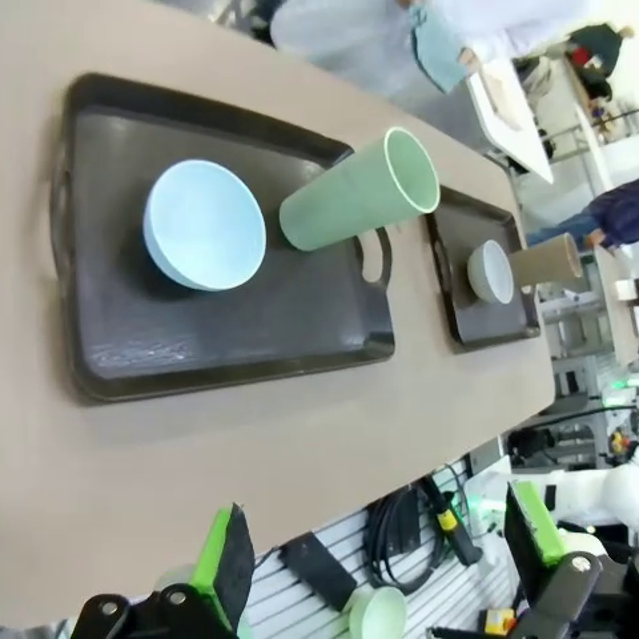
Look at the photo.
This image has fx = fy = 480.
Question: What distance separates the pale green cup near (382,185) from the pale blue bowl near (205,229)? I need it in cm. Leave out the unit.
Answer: 17.0

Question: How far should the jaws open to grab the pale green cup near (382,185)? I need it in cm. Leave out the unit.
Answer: 7.6

